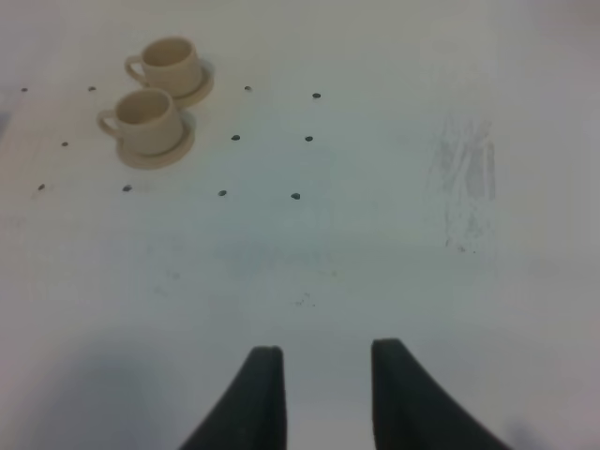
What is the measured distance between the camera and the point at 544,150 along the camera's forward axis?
48.8 cm

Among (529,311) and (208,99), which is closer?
(529,311)

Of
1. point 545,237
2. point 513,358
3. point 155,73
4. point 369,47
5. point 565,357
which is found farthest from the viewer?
point 369,47

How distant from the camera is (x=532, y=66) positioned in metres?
0.564

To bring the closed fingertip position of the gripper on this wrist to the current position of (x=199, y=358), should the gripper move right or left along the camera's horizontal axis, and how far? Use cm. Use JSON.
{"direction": "left", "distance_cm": 7.3}

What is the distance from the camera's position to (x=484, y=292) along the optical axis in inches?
15.89

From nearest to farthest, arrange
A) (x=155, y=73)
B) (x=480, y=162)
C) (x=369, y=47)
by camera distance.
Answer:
1. (x=480, y=162)
2. (x=155, y=73)
3. (x=369, y=47)

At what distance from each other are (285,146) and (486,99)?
195 mm

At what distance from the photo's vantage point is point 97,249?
1.533 feet

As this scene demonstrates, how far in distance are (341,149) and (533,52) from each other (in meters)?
0.235

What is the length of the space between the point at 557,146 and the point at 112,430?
472mm

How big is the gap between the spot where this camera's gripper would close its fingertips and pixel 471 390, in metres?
0.270

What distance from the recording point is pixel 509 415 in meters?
0.346

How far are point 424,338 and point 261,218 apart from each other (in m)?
0.167

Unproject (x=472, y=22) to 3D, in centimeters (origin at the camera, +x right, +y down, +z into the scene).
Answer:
(19.1, -22.6, 62.4)

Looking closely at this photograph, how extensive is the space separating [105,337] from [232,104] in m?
0.271

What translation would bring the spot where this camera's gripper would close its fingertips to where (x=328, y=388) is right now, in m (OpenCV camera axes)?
(0.015, 0.073, 0.249)

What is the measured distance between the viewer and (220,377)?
38.2 cm

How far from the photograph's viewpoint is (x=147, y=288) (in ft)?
1.434

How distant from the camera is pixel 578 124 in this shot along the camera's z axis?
504mm

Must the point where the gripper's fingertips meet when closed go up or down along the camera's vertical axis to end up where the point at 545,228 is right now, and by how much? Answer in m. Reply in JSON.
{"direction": "up", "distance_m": 0.031}

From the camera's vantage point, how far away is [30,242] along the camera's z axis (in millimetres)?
480

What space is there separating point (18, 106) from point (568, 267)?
1.811ft

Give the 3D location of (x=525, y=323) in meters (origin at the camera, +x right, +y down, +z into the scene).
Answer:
(0.153, 0.064, 0.385)

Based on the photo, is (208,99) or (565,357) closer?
(565,357)

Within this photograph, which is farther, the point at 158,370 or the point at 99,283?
the point at 99,283

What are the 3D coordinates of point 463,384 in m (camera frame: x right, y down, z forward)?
(0.105, 0.099, 0.361)
